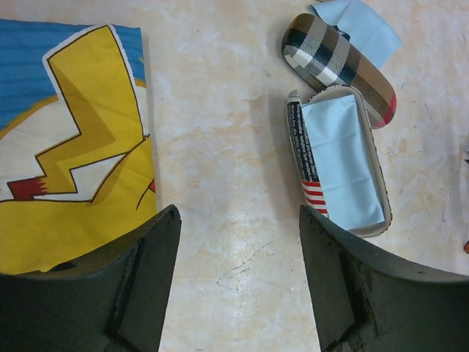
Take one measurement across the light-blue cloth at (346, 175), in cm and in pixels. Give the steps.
Actual size ≈ 13.4 cm
Edge pixels: (327, 100), (359, 226)
Size in the image = √((359 - 327)² + (226 - 100)²) = 130 px
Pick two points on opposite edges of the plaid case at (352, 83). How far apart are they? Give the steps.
Actual size ≈ 15.3 cm
Edge pixels: (289, 27), (391, 119)
Size in the image = √((391 - 289)² + (119 - 27)²) = 137 px
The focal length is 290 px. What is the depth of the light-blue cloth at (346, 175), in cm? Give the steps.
Depth = focal length · actual size / size in the image = 290 · 13.4 / 130 = 29.9 cm
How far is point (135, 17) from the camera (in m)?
0.258
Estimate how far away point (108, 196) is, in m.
0.217
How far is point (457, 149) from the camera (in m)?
0.414
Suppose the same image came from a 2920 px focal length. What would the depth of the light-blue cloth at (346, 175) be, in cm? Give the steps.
Depth = focal length · actual size / size in the image = 2920 · 13.4 / 130 = 301.0 cm
